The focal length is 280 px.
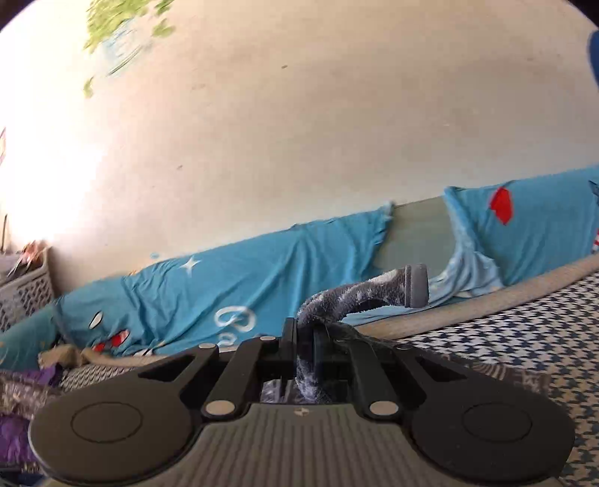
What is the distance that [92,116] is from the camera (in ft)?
1.61

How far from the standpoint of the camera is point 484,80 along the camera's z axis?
36.5 cm

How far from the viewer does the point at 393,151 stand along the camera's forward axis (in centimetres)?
43.9

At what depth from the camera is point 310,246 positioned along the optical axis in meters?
0.42

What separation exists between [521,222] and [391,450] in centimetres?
45.8

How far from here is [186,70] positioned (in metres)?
0.44

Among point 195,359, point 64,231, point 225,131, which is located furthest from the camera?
point 64,231

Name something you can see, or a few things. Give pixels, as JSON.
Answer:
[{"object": "white basket", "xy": [23, 292]}]

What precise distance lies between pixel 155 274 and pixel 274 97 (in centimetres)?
39.7

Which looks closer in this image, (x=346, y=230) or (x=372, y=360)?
(x=372, y=360)

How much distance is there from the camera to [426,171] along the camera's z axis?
43.6cm

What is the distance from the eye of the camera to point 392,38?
1.232 ft

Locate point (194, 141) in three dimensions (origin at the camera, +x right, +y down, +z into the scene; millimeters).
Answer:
(-209, -233, 484)

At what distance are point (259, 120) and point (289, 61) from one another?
12.8 centimetres

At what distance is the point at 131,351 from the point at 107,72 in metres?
0.67

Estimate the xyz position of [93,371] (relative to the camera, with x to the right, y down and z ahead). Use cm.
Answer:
(-46.7, 25.1, 46.4)

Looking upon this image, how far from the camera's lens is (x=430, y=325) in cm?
34.5

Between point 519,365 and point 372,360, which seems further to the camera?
point 519,365
